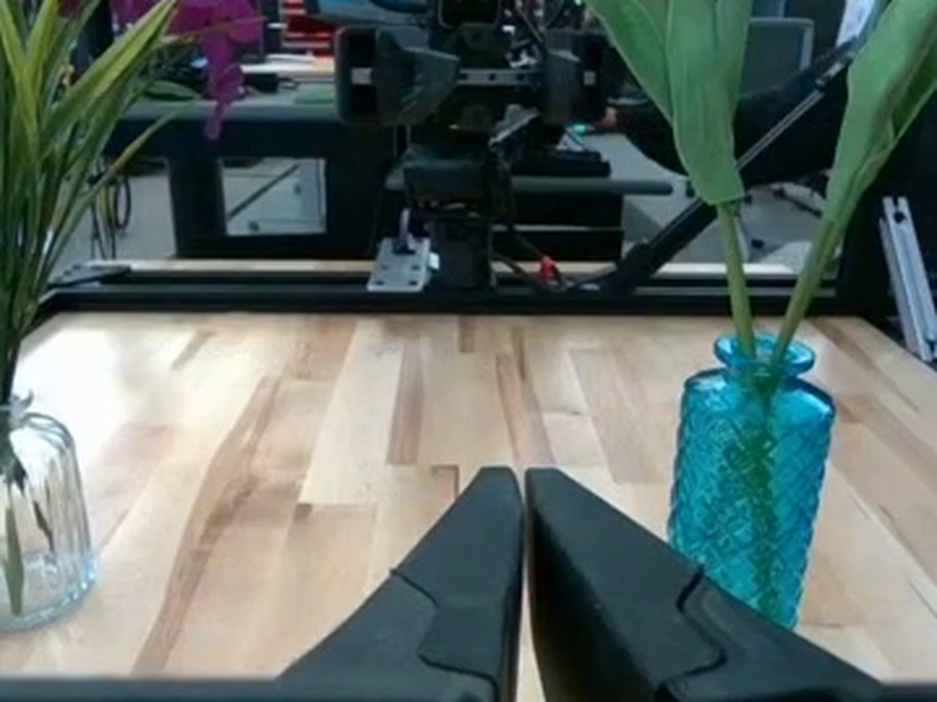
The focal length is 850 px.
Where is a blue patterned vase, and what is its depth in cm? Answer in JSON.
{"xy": [755, 437], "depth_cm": 29.5}
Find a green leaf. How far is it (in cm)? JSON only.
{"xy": [638, 35], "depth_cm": 26.2}
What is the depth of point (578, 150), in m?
1.052
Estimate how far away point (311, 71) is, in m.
1.224
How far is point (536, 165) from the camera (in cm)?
104.2
